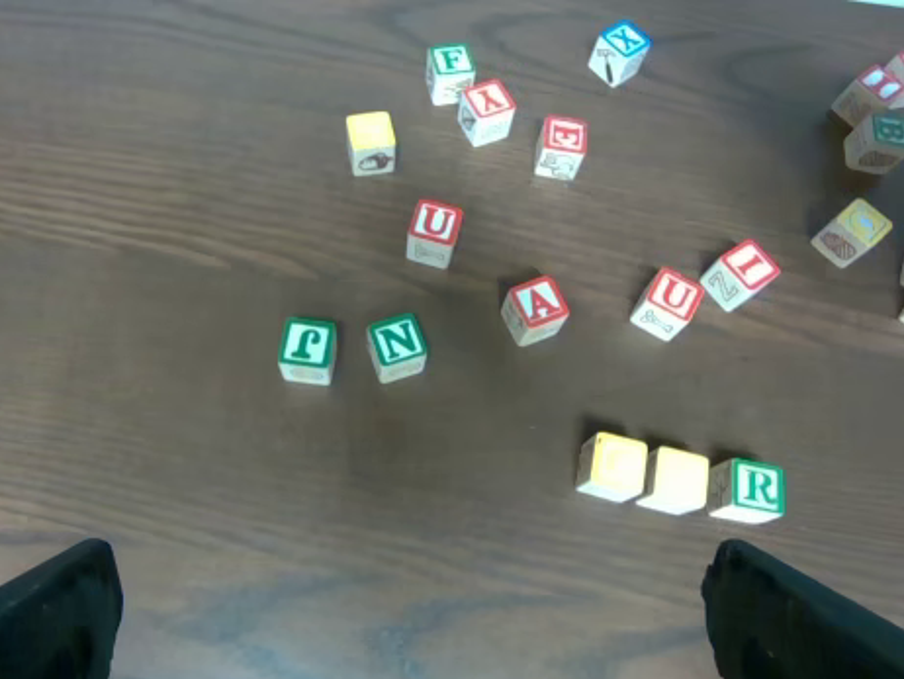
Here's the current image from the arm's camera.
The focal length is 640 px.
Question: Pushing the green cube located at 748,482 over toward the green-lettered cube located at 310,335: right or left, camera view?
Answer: left

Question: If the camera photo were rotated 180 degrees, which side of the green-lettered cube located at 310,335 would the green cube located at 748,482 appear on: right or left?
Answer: left

